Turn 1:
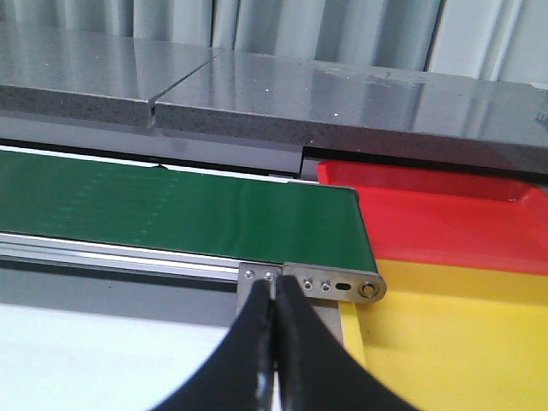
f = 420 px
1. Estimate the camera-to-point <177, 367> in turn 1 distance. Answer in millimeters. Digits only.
315
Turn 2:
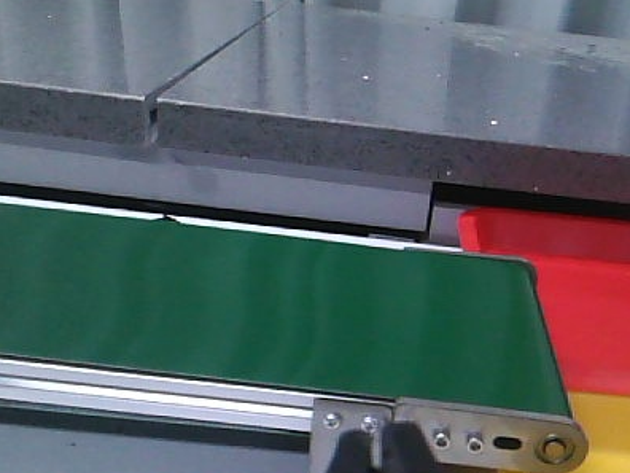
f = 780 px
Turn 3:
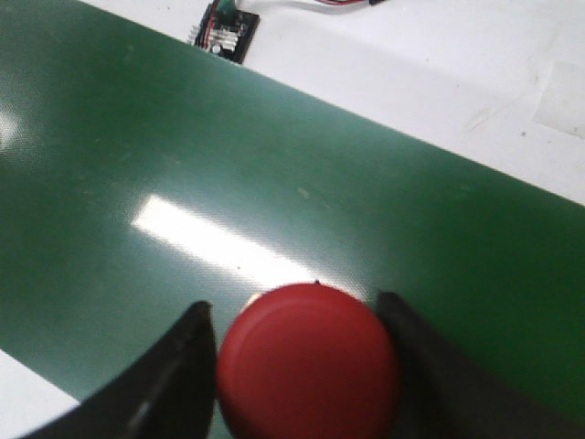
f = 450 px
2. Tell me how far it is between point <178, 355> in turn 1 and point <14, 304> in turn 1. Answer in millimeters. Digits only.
151
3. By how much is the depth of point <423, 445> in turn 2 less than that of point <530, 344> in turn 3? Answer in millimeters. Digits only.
53
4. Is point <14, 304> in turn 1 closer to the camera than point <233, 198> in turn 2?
Yes
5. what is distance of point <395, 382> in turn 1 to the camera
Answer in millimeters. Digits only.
317
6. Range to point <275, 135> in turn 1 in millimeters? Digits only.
608
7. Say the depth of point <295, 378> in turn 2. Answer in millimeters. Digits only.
331
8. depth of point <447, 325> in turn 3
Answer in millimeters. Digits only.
160
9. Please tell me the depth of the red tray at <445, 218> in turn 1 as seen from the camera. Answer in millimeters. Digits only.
566
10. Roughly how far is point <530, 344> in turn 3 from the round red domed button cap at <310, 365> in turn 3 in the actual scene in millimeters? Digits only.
102
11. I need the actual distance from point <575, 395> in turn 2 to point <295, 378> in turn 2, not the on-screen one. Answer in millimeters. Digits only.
161
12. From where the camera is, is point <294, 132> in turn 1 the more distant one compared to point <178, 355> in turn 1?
Yes
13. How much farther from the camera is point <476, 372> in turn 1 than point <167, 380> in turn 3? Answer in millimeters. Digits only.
255
